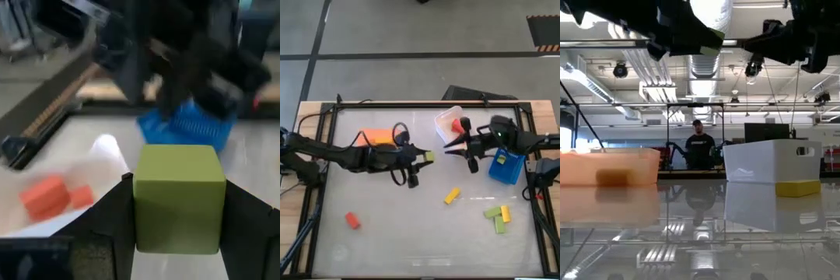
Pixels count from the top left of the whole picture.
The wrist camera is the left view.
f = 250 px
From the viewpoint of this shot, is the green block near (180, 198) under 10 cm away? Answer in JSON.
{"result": true}
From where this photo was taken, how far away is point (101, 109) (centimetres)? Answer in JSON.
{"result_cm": 61.9}
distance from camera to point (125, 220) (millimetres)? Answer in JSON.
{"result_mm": 74}
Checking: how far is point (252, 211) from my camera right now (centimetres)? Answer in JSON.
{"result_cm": 7.0}
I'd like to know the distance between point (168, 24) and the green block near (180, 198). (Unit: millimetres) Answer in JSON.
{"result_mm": 147}
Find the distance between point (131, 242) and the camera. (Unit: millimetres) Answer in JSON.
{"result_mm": 84}
